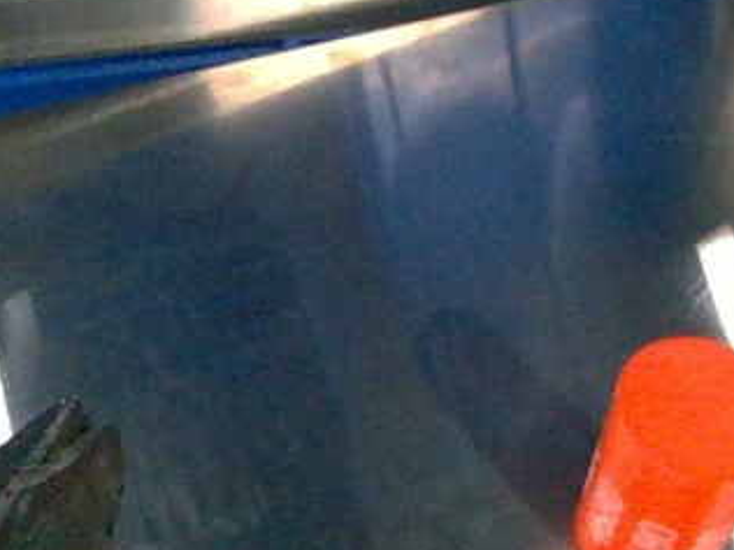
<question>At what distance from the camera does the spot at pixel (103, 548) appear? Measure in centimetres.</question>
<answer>Looks like 10 cm.</answer>
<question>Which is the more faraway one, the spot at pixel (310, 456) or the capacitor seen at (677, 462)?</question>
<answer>The spot at pixel (310, 456), by depth.</answer>
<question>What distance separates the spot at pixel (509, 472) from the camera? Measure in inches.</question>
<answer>Estimated at 13 in.</answer>
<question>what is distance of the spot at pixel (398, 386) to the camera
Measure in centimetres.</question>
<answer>Roughly 36 cm.</answer>
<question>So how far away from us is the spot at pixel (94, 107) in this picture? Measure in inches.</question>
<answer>Roughly 19 in from the viewpoint.</answer>
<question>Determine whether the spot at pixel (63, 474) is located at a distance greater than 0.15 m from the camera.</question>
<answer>No</answer>
